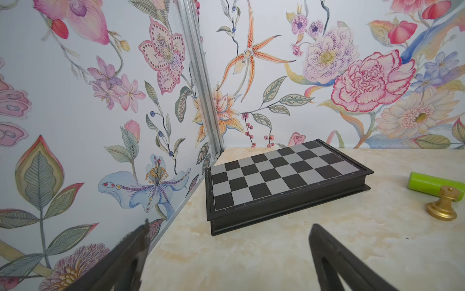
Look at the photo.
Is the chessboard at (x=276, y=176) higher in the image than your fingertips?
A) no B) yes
B) yes
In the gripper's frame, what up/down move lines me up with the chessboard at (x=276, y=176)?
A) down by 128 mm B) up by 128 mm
A) down by 128 mm
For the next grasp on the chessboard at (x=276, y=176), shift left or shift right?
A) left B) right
B) right
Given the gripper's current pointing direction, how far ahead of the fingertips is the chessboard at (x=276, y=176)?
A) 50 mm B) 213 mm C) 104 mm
B) 213 mm
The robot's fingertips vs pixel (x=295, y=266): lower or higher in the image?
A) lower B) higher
B) higher
